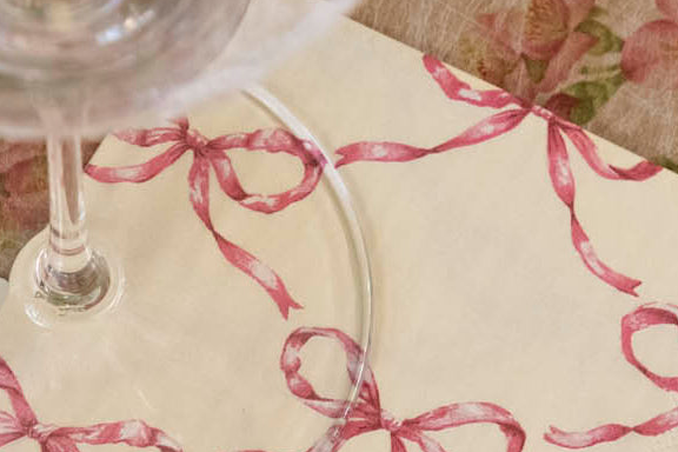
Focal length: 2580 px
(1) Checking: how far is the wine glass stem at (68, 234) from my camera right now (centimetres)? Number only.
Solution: 37.9
